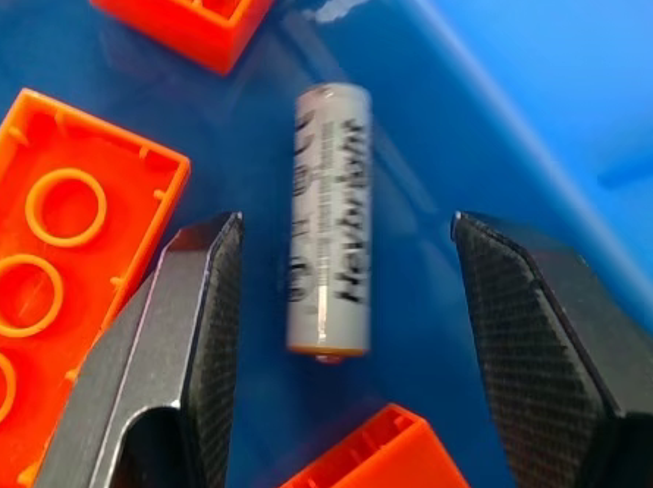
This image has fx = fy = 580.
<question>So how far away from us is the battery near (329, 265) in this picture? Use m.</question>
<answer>0.10 m.</answer>
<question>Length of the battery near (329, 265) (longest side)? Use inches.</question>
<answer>2 in.</answer>
